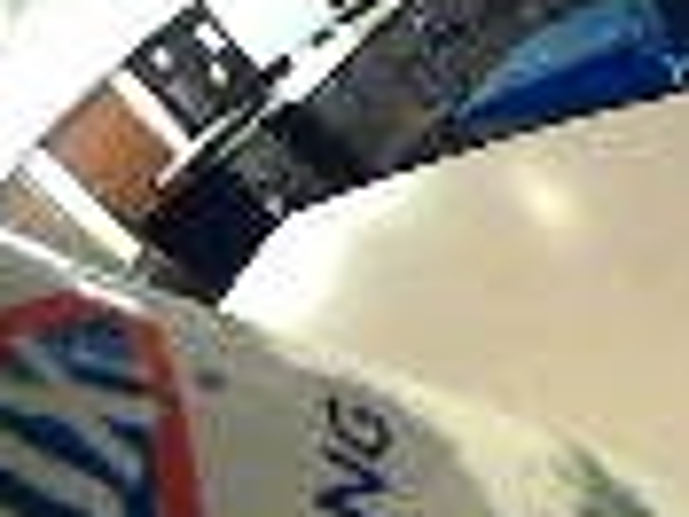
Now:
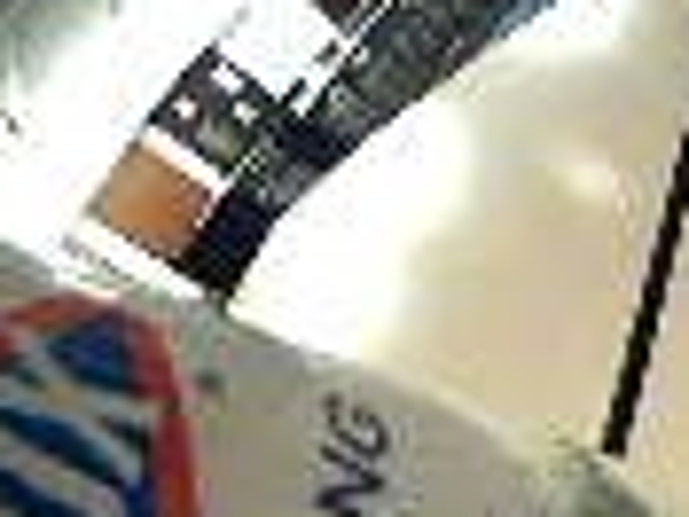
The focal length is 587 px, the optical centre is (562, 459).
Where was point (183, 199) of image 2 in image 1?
[147, 153]
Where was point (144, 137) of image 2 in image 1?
[115, 79]
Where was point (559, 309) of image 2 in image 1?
[678, 447]
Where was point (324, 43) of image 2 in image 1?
[318, 24]
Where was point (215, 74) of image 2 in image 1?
[199, 30]
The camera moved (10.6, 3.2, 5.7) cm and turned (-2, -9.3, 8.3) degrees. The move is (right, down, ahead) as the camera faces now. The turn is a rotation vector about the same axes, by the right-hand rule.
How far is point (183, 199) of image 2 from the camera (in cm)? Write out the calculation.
Same point in image 1: (147, 153)
Lens distortion: too large to triangulate
Depth ≈ 426.7 cm
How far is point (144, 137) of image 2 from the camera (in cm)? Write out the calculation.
Same point in image 1: (115, 79)
Lens distortion: too large to triangulate
Depth ≈ 391.6 cm
